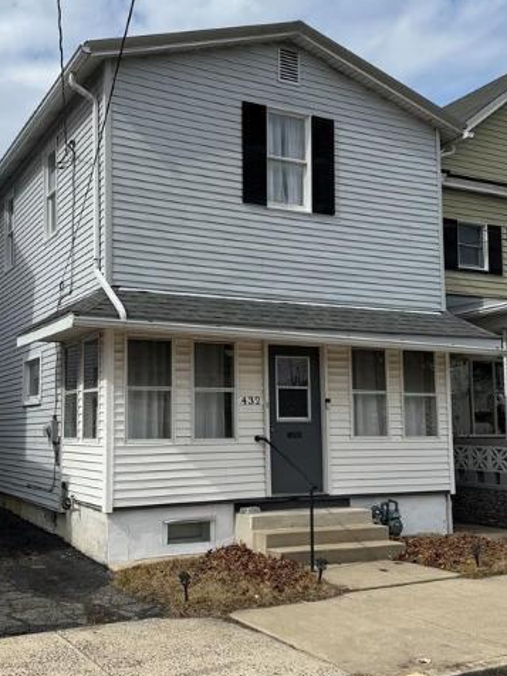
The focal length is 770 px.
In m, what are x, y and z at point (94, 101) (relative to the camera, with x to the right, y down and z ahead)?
(-2.17, -3.22, 10.47)

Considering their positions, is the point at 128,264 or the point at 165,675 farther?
the point at 128,264

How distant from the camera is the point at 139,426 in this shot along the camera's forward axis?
9831 mm

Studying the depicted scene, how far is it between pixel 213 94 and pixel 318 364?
13.8ft

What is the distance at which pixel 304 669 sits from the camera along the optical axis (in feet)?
19.3

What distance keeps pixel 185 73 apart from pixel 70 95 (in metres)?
1.72

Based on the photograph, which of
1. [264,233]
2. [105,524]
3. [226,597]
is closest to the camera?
[226,597]

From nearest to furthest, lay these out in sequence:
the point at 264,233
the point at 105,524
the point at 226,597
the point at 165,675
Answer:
the point at 165,675
the point at 226,597
the point at 105,524
the point at 264,233

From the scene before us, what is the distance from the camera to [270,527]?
10082mm

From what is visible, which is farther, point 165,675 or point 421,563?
point 421,563

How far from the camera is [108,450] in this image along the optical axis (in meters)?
9.42

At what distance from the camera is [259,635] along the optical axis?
22.2ft

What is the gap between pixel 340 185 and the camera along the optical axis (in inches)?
486

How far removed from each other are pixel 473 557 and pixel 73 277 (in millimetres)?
6737

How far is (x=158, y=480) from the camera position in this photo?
9702mm

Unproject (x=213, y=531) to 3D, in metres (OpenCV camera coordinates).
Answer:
(-0.53, 2.56, 10.15)

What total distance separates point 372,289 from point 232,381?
3.17 m

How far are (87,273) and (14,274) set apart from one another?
452cm

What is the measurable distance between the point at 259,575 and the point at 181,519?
5.26 ft

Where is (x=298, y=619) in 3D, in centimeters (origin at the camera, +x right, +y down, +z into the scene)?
(42, 265, 726)

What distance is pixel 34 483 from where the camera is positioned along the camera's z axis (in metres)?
12.3

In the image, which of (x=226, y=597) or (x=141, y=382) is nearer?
(x=226, y=597)

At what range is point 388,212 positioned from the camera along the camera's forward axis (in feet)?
42.0
